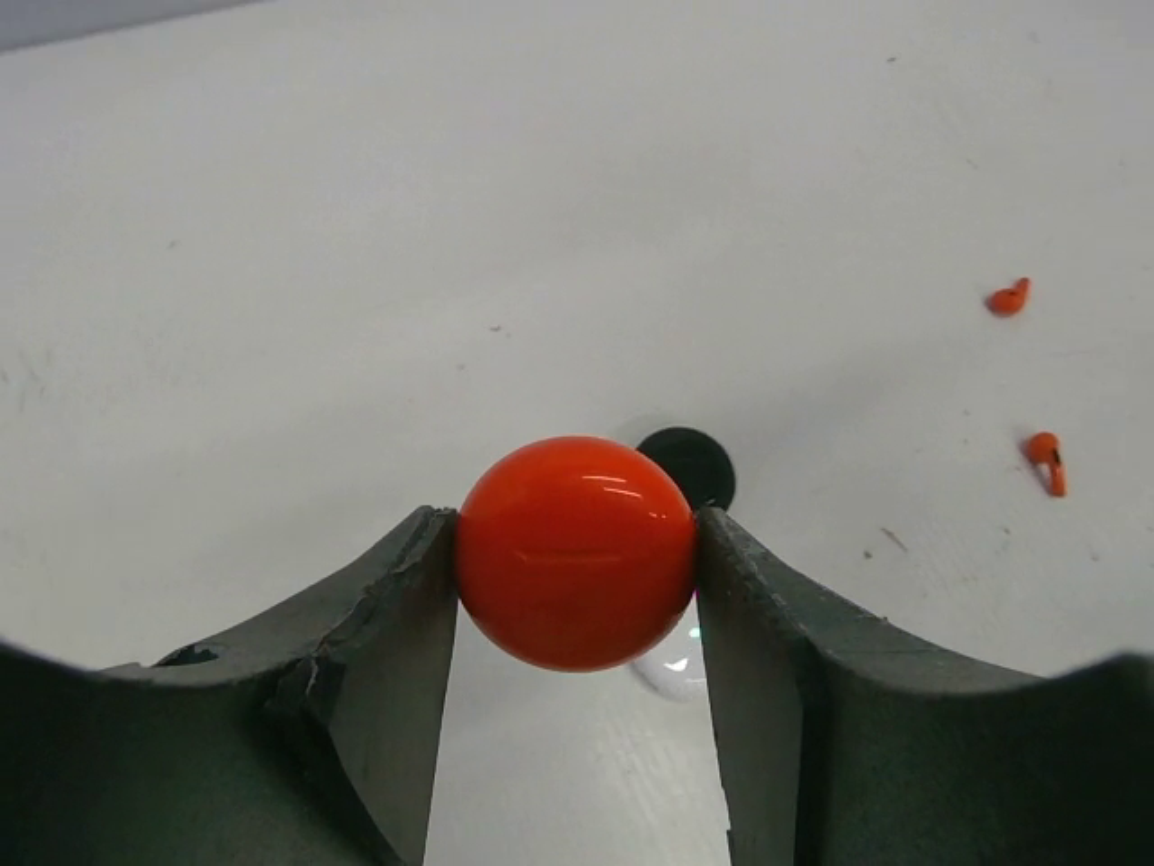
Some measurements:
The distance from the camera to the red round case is 0.129 m.
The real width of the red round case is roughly 0.045 m.
